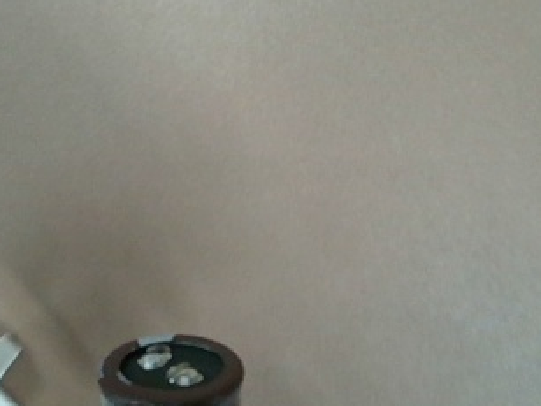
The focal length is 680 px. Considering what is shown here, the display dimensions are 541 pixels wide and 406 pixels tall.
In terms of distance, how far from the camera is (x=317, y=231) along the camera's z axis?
0.208m

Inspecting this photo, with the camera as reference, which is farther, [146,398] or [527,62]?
[527,62]

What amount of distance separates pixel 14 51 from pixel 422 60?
0.119 metres

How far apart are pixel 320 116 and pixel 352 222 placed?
0.108 feet

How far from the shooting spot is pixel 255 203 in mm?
207

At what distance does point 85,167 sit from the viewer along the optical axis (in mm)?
204

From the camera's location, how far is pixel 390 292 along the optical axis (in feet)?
0.695

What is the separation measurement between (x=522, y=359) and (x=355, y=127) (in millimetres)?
90

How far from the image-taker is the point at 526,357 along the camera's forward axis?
0.216 meters

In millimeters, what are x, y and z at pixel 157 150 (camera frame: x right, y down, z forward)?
(-34, -16, 204)

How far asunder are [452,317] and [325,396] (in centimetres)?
4.7

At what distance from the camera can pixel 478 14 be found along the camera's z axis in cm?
19.9

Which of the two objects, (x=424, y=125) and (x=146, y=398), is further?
(x=424, y=125)

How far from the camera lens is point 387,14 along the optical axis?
19.8cm

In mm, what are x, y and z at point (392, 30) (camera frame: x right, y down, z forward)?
(34, -49, 199)

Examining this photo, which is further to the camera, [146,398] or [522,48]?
[522,48]

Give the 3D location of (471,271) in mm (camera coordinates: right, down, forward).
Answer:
(61, 21, 211)

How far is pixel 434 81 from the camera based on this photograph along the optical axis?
20.2 cm

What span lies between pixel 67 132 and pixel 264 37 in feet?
0.213

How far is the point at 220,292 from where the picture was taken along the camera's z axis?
21.1 cm

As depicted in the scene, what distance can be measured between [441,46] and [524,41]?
23 millimetres
